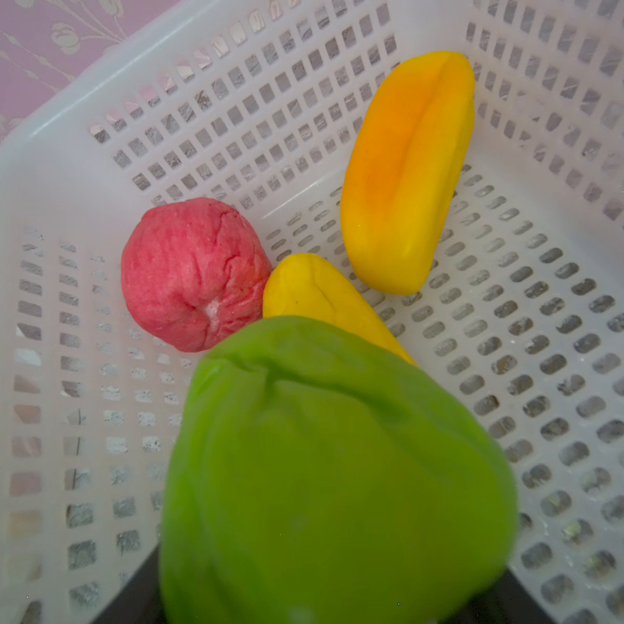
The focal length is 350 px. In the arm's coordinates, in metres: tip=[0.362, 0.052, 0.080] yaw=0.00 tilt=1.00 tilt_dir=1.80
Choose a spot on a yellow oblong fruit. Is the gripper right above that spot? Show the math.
Yellow oblong fruit: pixel (404, 170)
Where the gripper would land: (371, 504)
Gap right in the picture ~ 0.035 m
Gap up in the picture ~ 0.119 m
Picture right, in the arm's axes = (cos(yaw), sin(yaw)) = (cos(0.00), sin(0.00)) = (1.000, 0.000)
Picture up, in the arm's axes = (-sin(yaw), cos(yaw)) = (0.000, 1.000)
Move = gap right * picture right + gap up * picture up = 0.035 * (1.000, 0.000) + 0.119 * (0.000, 1.000) = (0.035, 0.119) m
Goal = tip + move = (0.362, 0.052) + (0.035, 0.119) = (0.397, 0.171) m
Distance to move = sqrt(0.035**2 + 0.119**2) = 0.124 m
Lined up (within 0.02 m)? 0.124 >= 0.02, so no
